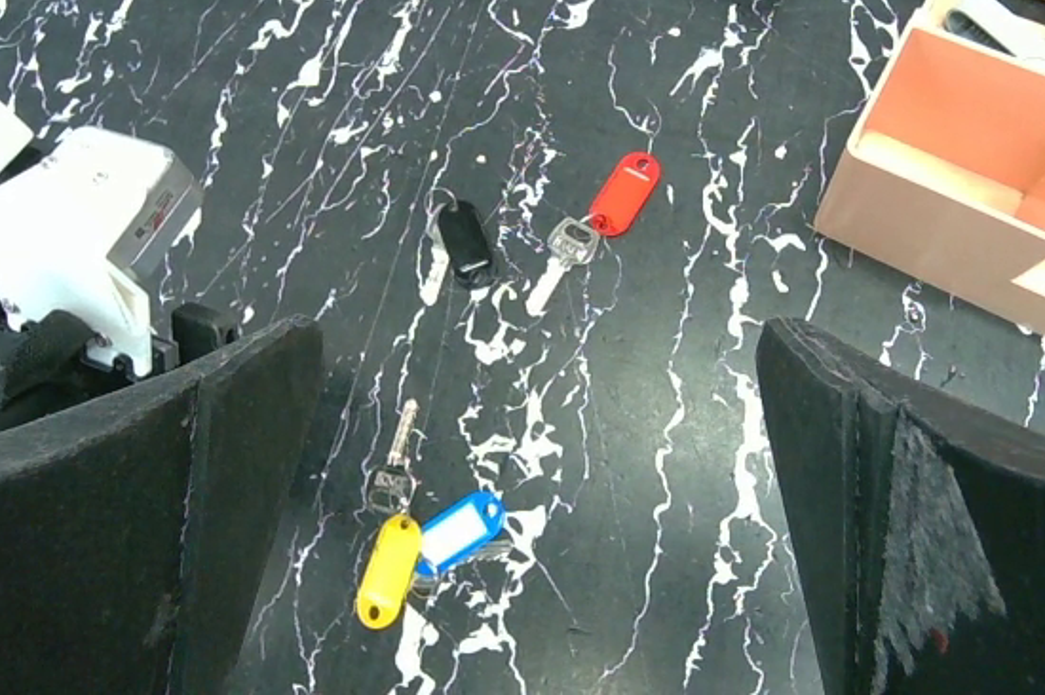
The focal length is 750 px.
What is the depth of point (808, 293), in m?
0.352
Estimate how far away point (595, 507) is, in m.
0.335
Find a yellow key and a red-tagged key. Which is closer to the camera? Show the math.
Yellow key: pixel (384, 585), depth ≈ 33.0 cm
Red-tagged key: pixel (626, 190), depth ≈ 37.7 cm
Compare the depths: 33.0 < 37.7
Closer: yellow key
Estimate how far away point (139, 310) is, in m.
0.230
